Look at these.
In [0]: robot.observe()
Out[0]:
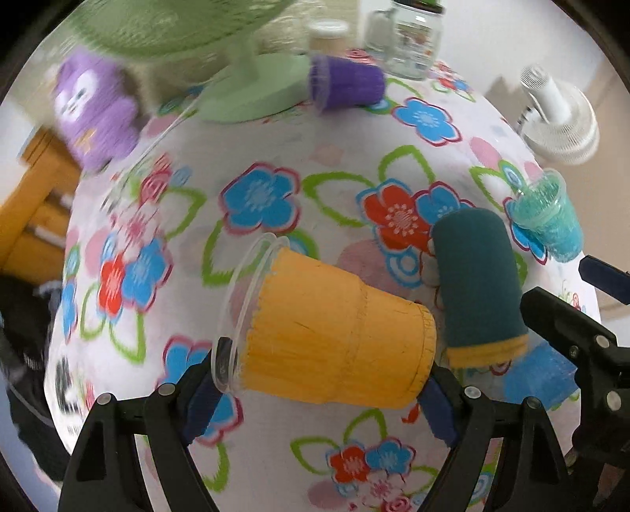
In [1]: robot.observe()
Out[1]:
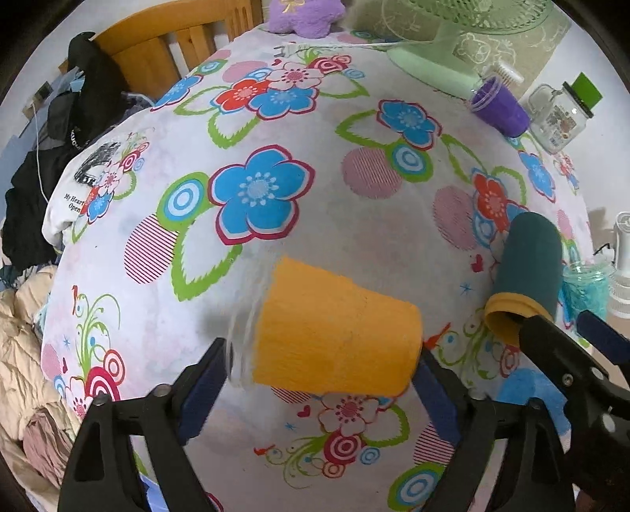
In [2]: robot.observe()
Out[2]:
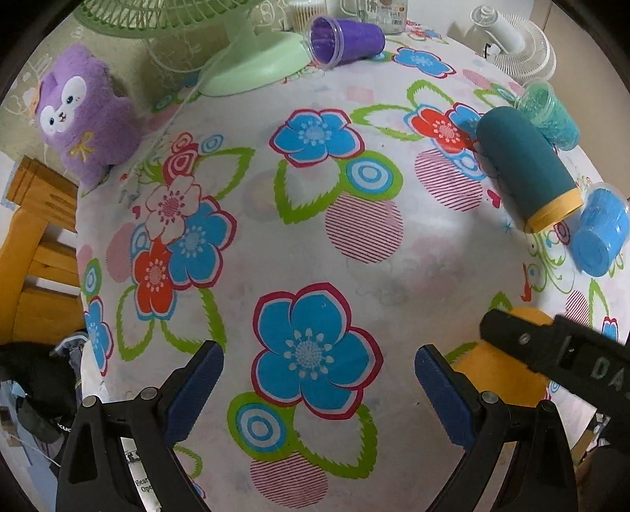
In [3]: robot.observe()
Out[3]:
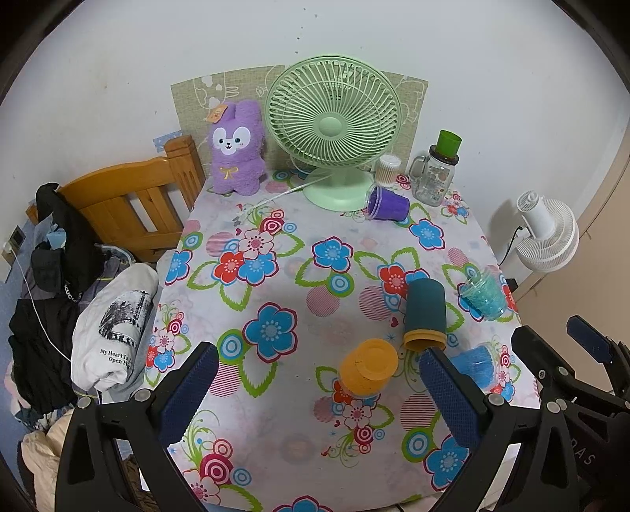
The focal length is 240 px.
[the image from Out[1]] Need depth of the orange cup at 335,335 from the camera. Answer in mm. about 91 mm
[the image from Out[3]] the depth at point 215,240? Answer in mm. about 461 mm
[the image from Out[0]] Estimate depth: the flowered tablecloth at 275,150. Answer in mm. about 221 mm
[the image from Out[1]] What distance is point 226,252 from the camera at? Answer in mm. about 170 mm
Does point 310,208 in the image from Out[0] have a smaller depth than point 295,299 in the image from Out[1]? no
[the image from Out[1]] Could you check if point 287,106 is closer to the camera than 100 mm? no
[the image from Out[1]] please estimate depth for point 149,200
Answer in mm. about 178 mm
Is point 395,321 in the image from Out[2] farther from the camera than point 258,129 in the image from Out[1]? no
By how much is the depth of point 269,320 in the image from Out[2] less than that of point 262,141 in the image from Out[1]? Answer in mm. 35 mm
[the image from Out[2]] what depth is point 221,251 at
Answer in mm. about 175 mm
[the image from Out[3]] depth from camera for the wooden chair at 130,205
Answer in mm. about 610 mm
